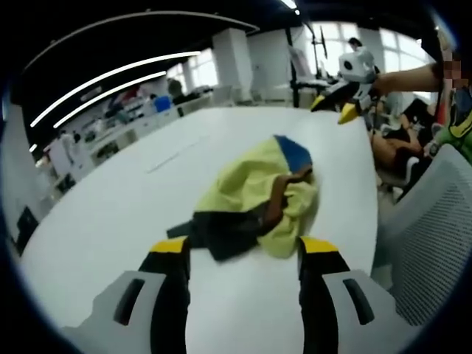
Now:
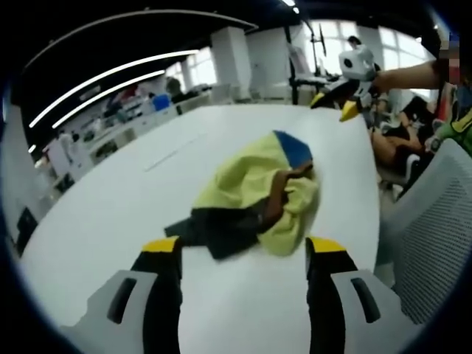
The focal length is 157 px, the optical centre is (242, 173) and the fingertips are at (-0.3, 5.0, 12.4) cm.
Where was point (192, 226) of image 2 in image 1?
[194, 229]
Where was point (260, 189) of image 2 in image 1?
[261, 193]
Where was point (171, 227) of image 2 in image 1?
[173, 229]
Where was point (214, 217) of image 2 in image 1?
[216, 221]
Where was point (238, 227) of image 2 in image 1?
[239, 229]
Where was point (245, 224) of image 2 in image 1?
[246, 227]
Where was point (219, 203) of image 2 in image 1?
[220, 207]
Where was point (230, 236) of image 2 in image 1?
[230, 239]
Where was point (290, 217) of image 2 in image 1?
[290, 220]
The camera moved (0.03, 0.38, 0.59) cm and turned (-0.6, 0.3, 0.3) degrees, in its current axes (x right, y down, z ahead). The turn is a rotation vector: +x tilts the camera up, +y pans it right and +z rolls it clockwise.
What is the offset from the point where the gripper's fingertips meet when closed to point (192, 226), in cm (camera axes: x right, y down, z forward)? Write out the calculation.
Match in image 1: (194, 229)
Lens distortion: small
Corrected for the turn = (194, 229) rotated by (0.6, -0.3, -0.3) degrees = (194, 227)
Parallax in x = 194 - 192 = 2 px, too small to triangulate
Depth by eye ~ 20.5 cm
Right of the camera ~ -7.1 cm
Down from the camera ~ 7.4 cm
Offset = (right, down, depth) - fingertips = (-7.1, 7.4, 20.5) - (-0.3, 5.0, 12.4) = (-6.8, 2.4, 8.1) cm
Is that point where the fingertips would close? no
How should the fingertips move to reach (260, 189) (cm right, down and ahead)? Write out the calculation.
Match in image 1: (261, 193)
Lens distortion: small
Corrected for the turn = (261, 193) rotated by (0.6, -0.3, -0.3) degrees = (260, 191)
Parallax in y = 191 - 189 = 2 px, too small to triangulate
Depth by eye ~ 21.1 cm
Right of the camera = (x - centre x) * depth / focal length = (260 - 242) * 21.1 / 157 = 2.4 cm
Down from the camera = (y - centre y) * depth / focal length = (189 - 173) * 21.1 / 157 = 2.2 cm
Offset = (right, down, depth) - fingertips = (2.4, 2.2, 21.1) - (-0.3, 5.0, 12.4) = (2.7, -2.8, 8.7) cm
Is that point where the fingertips would close? no
